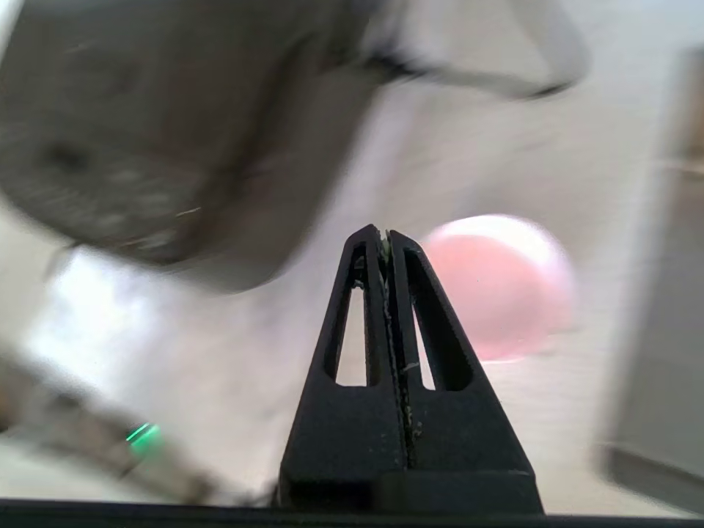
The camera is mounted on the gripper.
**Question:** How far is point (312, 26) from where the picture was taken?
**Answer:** around 0.335 metres

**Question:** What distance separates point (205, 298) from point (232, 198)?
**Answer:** around 0.201 metres

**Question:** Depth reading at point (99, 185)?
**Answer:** around 0.320 metres

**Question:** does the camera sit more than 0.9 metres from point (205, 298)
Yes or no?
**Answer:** no

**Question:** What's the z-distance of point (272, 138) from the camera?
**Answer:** around 0.335 metres

